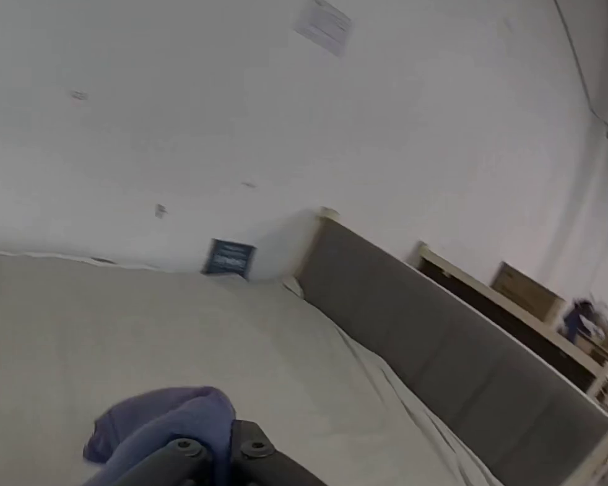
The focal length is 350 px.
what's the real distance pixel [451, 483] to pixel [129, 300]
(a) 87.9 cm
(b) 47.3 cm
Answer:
a
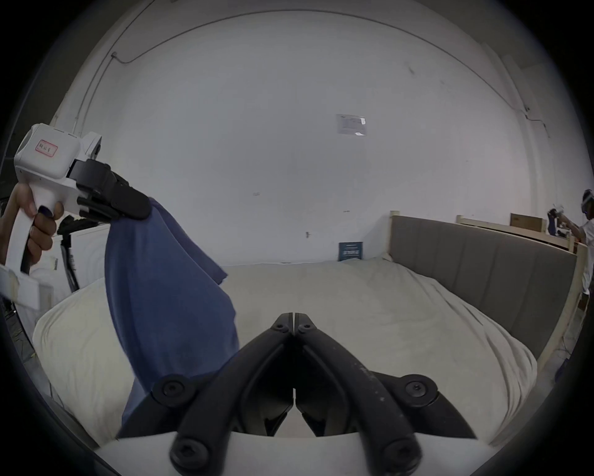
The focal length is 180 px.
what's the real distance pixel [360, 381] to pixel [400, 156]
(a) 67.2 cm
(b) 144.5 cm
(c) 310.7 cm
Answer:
b
